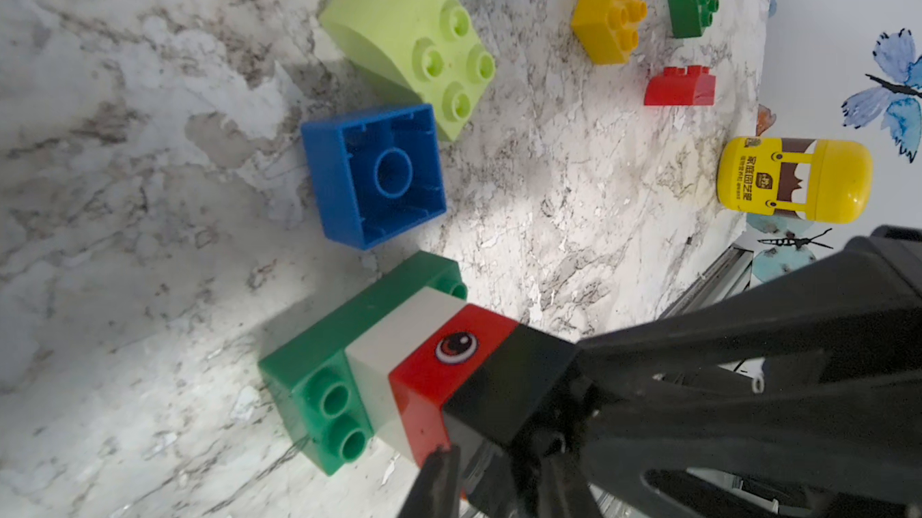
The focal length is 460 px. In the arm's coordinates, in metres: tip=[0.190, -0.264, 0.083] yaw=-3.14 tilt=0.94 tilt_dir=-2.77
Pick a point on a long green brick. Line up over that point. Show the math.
Long green brick: at (322, 359)
Going straight down, the gripper lands at: (482, 463)
Error right in the picture ~ -0.004 m
Error up in the picture ~ 0.007 m
Picture right, in the arm's axes = (cos(yaw), sin(yaw)) = (cos(-3.14), sin(-3.14)) = (-1.000, -0.002)
Picture up, in the arm's axes = (-sin(yaw), cos(yaw)) = (0.002, -1.000)
Move = error right * picture right + error up * picture up = -0.004 * (-1.000, -0.002) + 0.007 * (0.002, -1.000) = (0.004, -0.007) m
New position = tip + move = (0.190, -0.264) + (0.004, -0.007) = (0.194, -0.271) m
Distance to move = sqrt(0.004**2 + (-0.007)**2) = 0.008 m
Lined up to begin with (within 0.02 m)? 0.008 < 0.02, so yes
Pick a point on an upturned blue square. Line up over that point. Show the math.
Upturned blue square: at (374, 175)
Going straight down, the gripper lands at: (482, 463)
Error right in the picture ~ 0.012 m, after correcting for the viewing angle (in raw pixels, the point is left of the landing spot)
Error up in the picture ~ 0.053 m
Picture right, in the arm's axes = (cos(yaw), sin(yaw)) = (cos(-3.14), sin(-3.14)) = (-1.000, -0.002)
Picture up, in the arm's axes = (-sin(yaw), cos(yaw)) = (0.002, -1.000)
Move = error right * picture right + error up * picture up = 0.012 * (-1.000, -0.002) + 0.053 * (0.002, -1.000) = (-0.012, -0.053) m
New position = tip + move = (0.190, -0.264) + (-0.012, -0.053) = (0.178, -0.317) m
Distance to move = sqrt((-0.012)**2 + (-0.053)**2) = 0.054 m
Lined up to begin with (within 0.02 m)? 0.054 >= 0.02, so no
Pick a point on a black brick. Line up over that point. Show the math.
Black brick: at (512, 366)
Going straight down, the gripper lands at: (482, 463)
Error right in the picture ~ 0.018 m
Error up in the picture ~ 0.012 m
Picture right, in the arm's axes = (cos(yaw), sin(yaw)) = (cos(-3.14), sin(-3.14)) = (-1.000, -0.002)
Picture up, in the arm's axes = (-sin(yaw), cos(yaw)) = (0.002, -1.000)
Move = error right * picture right + error up * picture up = 0.018 * (-1.000, -0.002) + 0.012 * (0.002, -1.000) = (-0.018, -0.012) m
New position = tip + move = (0.190, -0.264) + (-0.018, -0.012) = (0.172, -0.276) m
Distance to move = sqrt((-0.018)**2 + (-0.012)**2) = 0.022 m
Lined up to begin with (within 0.02 m)? 0.022 >= 0.02, so no
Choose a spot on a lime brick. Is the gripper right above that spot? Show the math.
Lime brick: at (409, 37)
Going straight down, the gripper lands at: (482, 463)
Error right in the picture ~ 0.028 m, after correcting for the viewing angle (in raw pixels, the point is left of the landing spot)
Error up in the picture ~ 0.089 m
Picture right, in the arm's axes = (cos(yaw), sin(yaw)) = (cos(-3.14), sin(-3.14)) = (-1.000, -0.002)
Picture up, in the arm's axes = (-sin(yaw), cos(yaw)) = (0.002, -1.000)
Move = error right * picture right + error up * picture up = 0.028 * (-1.000, -0.002) + 0.089 * (0.002, -1.000) = (-0.028, -0.089) m
New position = tip + move = (0.190, -0.264) + (-0.028, -0.089) = (0.162, -0.353) m
Distance to move = sqrt((-0.028)**2 + (-0.089)**2) = 0.093 m
Lined up (within 0.02 m)? 0.093 >= 0.02, so no
